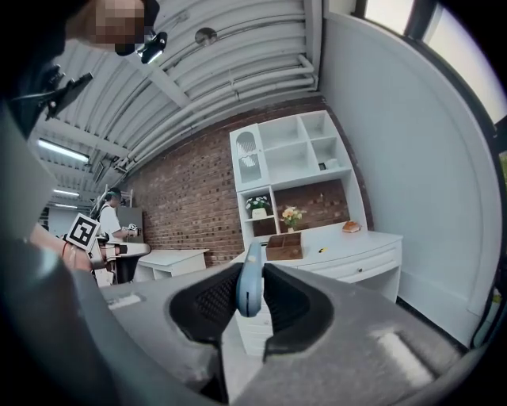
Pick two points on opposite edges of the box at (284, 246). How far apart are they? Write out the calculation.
True size ≈ 18.0 cm
Endpoints: (266, 248), (300, 245)
Apparent size = √((300 - 266)² + (248 - 245)²) = 34 px
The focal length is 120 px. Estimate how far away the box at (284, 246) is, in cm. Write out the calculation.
Distance from the camera = focal length · true size / apparent size = 120 · 18.0 / 34 = 63.5 cm
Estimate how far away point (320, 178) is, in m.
0.955
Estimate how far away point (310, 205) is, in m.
1.153
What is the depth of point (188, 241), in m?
1.465
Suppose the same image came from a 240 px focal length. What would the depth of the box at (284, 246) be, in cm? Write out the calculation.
Distance from the camera = focal length · true size / apparent size = 240 · 18.0 / 34 = 127.1 cm
